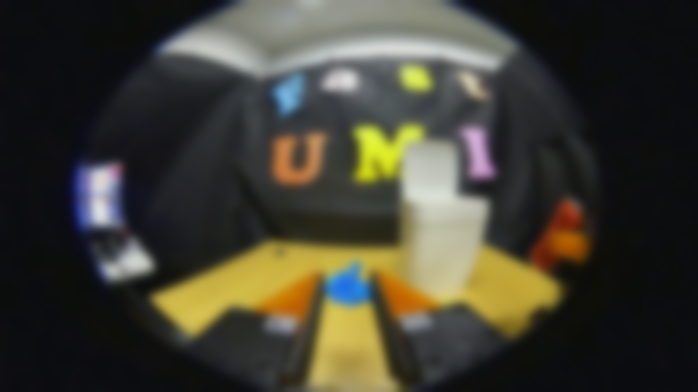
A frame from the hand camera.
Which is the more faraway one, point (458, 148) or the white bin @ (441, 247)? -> point (458, 148)
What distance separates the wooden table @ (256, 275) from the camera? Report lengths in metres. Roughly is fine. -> 0.45 meters
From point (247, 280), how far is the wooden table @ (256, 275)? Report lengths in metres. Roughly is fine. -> 0.04 meters
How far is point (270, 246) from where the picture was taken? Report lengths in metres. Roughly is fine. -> 0.74 meters
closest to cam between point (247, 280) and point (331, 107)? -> point (247, 280)
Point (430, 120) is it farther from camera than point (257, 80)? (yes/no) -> no
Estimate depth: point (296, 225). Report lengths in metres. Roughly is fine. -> 0.80 meters
